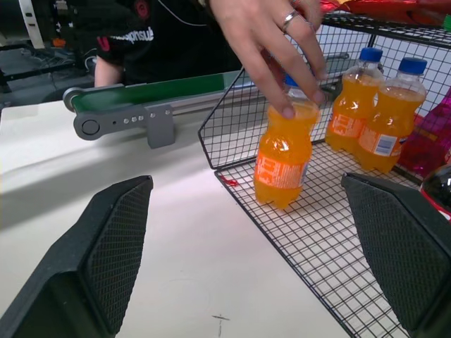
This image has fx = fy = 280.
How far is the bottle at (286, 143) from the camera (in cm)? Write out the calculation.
Real size ≈ 5.8 cm
Opposite edges: (261, 137), (311, 149)
Size in pixels = sqrt((311 - 261)^2 + (149 - 137)^2) = 51 px
Distance = focal length * real size / size in pixels = 280 * 5.8 / 51 = 31.8 cm
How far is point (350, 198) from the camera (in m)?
0.097
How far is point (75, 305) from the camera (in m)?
0.057
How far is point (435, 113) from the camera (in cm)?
38.6
